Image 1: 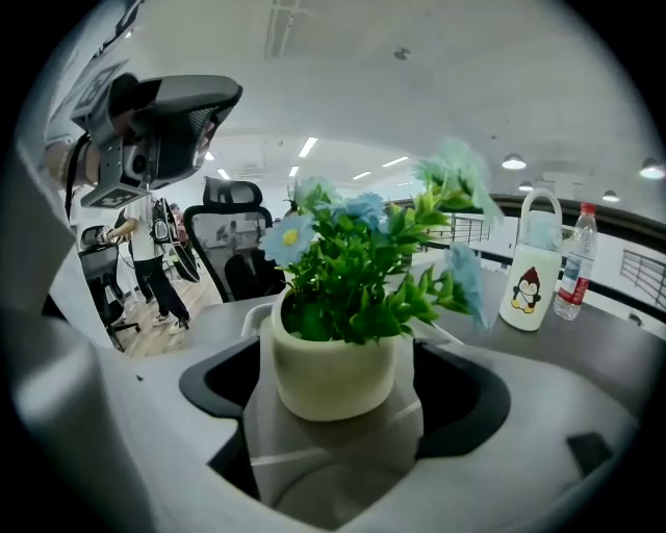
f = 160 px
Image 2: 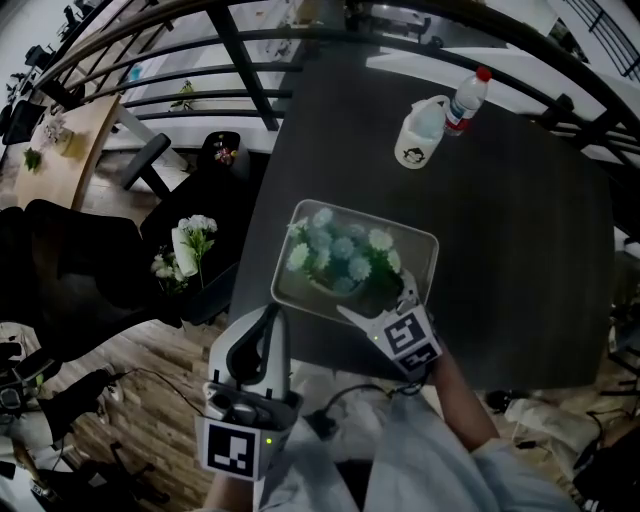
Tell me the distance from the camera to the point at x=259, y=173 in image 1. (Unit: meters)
Approx. 5.73 metres.
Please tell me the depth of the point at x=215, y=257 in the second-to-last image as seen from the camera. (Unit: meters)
Approx. 0.59 metres.
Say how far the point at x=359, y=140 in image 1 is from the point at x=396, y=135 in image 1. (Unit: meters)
Approx. 0.78 metres.
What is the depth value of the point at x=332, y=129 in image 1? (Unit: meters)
Approx. 1.84 metres.
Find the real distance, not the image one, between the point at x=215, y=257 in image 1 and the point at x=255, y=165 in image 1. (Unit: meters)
Approx. 6.59 metres.
